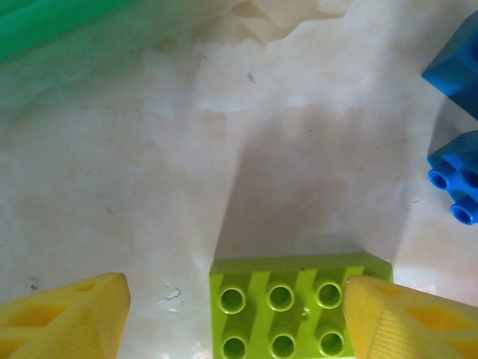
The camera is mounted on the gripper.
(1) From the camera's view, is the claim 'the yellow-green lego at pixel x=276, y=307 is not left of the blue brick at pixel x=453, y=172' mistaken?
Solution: Yes.
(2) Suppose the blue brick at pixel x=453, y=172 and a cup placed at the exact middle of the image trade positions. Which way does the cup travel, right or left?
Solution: Right.
